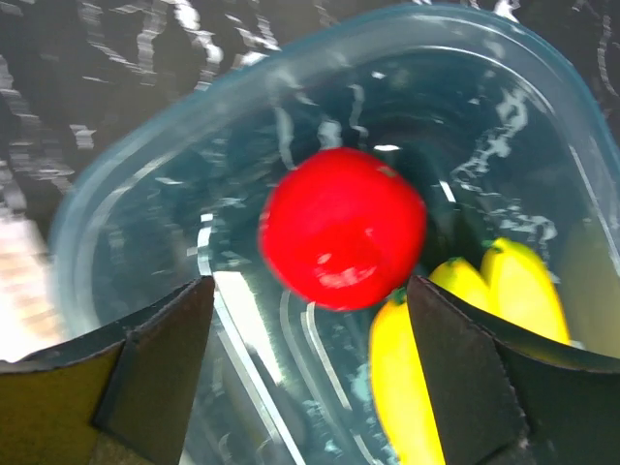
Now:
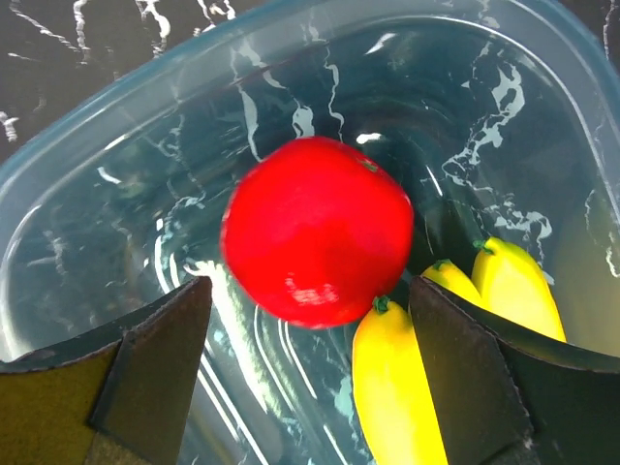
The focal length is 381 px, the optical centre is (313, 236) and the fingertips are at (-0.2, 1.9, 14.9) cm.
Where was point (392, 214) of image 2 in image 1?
[407, 215]
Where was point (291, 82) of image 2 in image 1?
[321, 100]
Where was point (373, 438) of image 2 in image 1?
[388, 423]
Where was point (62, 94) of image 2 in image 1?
[129, 110]
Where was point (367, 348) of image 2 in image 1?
[383, 337]
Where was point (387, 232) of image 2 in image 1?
[403, 230]
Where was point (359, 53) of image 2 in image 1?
[380, 76]
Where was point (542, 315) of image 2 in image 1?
[545, 309]
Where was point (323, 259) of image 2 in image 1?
[346, 252]
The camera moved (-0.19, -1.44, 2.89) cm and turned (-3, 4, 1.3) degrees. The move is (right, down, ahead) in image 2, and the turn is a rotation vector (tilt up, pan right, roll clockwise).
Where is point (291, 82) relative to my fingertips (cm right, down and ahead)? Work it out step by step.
Same point in image 1: (321, 100)
Lens distortion: small
With the camera's turn undone = (321, 100) rotated by (3, -4, -1.3) degrees = (291, 77)
Disparity in y = 77 − 82 = -5 px, too small to triangulate
Depth ≈ 19.3 cm
Right of the camera = (x − centre x) × depth ÷ focal length = (291 − 313) × 19.3 ÷ 381 = -1.1 cm
Down from the camera = (y − centre y) × depth ÷ focal length = (82 − 236) × 19.3 ÷ 381 = -7.8 cm
Offset = (right, down, depth) − fingertips = (-1.1, -7.8, 19.3) − (-0.2, 1.9, 14.9) = (-0.9, -9.7, 4.4) cm
Between the fingers? no
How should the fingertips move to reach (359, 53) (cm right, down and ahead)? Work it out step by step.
Same point in image 1: (380, 76)
Lens distortion: small
With the camera's turn undone = (380, 76) rotated by (3, -4, -1.3) degrees = (350, 52)
Disparity in x = 350 − 359 = -9 px, too small to triangulate
Depth ≈ 18.9 cm
Right of the camera = (x − centre x) × depth ÷ focal length = (359 − 313) × 18.9 ÷ 381 = 2.3 cm
Down from the camera = (y − centre y) × depth ÷ focal length = (53 − 236) × 18.9 ÷ 381 = -9.1 cm
Offset = (right, down, depth) − fingertips = (2.3, -9.1, 18.9) − (-0.2, 1.9, 14.9) = (2.5, -11.0, 4.0) cm
Between the fingers? no
